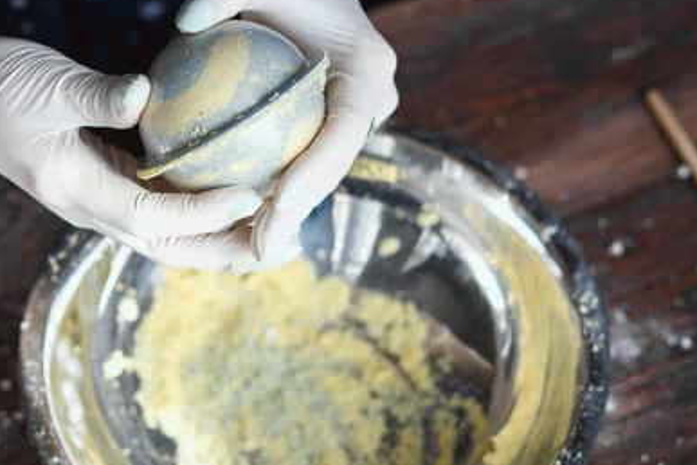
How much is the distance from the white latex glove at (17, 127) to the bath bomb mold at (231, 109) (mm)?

95

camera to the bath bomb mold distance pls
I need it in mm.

485

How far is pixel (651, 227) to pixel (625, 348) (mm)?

55

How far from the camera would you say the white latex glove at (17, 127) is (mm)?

537

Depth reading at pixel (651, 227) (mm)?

594

